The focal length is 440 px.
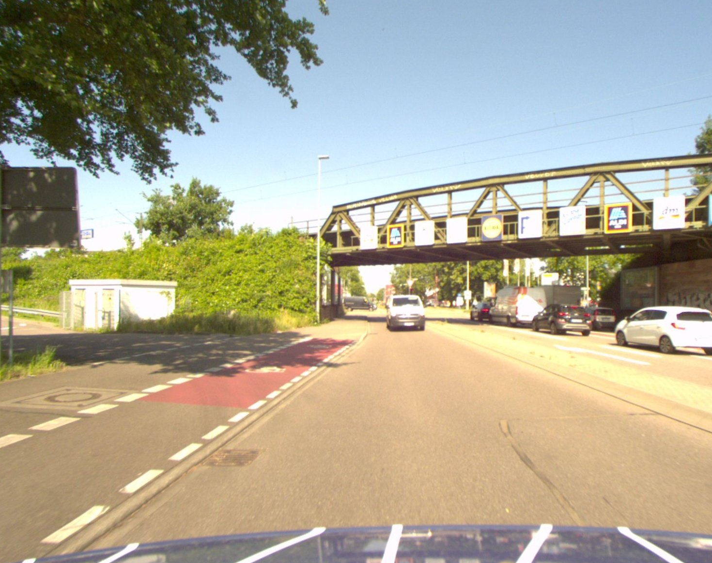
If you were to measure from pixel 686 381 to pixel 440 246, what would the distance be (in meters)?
19.5

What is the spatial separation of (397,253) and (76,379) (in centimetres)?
2597

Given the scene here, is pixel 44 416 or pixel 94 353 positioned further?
pixel 94 353

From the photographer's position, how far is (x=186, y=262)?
33190 mm

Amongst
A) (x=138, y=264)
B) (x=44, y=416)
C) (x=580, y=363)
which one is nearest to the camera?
(x=44, y=416)

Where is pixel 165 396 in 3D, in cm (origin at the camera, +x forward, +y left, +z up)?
(768, 315, -196)

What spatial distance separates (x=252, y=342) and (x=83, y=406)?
9549 mm

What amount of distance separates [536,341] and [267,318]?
39.3ft

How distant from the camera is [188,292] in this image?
30451mm

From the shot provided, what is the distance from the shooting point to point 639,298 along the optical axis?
28.0 meters

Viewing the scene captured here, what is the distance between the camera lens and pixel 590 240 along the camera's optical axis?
25004mm

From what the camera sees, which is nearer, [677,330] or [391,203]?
[677,330]

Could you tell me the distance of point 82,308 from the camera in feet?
84.3

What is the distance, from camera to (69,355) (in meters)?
12.8

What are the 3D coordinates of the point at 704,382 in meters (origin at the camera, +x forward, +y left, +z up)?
(8.28, -7.19, -2.07)

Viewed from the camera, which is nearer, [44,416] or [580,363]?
[44,416]

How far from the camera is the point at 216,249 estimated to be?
34.8 metres

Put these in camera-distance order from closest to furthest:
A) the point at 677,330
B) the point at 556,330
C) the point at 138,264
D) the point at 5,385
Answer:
1. the point at 5,385
2. the point at 677,330
3. the point at 556,330
4. the point at 138,264

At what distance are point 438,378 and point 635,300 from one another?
25927 millimetres

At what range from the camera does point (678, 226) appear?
19.5 meters

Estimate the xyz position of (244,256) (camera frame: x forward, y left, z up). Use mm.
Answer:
(33352, 7943, 1761)

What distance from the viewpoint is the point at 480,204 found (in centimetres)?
2595

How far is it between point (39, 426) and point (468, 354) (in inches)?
414
